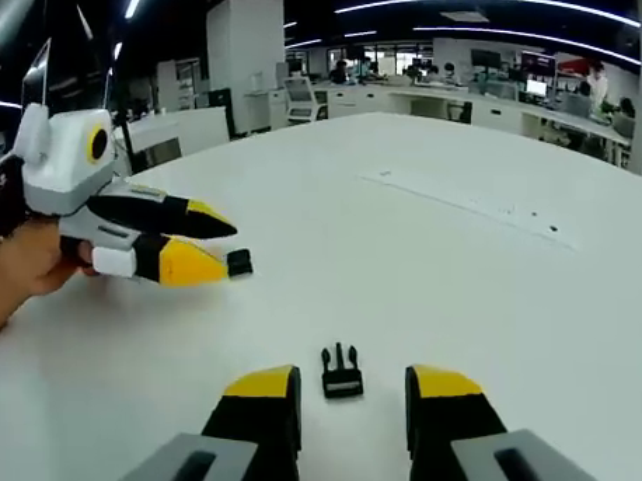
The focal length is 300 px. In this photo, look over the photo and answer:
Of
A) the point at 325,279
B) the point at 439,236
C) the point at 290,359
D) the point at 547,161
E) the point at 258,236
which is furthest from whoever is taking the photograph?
the point at 547,161

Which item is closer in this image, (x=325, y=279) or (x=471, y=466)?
(x=471, y=466)

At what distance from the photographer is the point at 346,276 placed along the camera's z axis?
0.21 metres

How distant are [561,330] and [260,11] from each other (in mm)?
5606

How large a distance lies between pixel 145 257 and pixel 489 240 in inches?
10.92

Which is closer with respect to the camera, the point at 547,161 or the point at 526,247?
the point at 526,247

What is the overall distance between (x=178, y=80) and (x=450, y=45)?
5534mm

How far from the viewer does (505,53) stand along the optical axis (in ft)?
13.12

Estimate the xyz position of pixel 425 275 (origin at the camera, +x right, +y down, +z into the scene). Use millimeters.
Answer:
(76, 26, 206)

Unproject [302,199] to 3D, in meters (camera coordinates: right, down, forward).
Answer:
(-0.022, -0.047, 0.343)

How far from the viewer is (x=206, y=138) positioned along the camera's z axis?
199.4 cm

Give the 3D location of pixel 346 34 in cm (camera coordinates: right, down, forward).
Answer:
(40.1, -418.6, 496.8)

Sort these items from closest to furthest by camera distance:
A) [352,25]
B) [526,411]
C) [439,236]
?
1. [526,411]
2. [439,236]
3. [352,25]

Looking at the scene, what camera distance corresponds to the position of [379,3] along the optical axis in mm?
4065

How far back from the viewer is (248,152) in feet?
1.91

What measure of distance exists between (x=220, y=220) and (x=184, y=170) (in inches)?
13.97

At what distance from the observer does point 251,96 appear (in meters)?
4.18

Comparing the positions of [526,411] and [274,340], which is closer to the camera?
[526,411]

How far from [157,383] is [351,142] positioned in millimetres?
543

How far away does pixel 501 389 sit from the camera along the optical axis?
0.12m

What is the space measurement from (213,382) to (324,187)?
27.7 cm

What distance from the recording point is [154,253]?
178 mm

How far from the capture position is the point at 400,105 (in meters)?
2.58
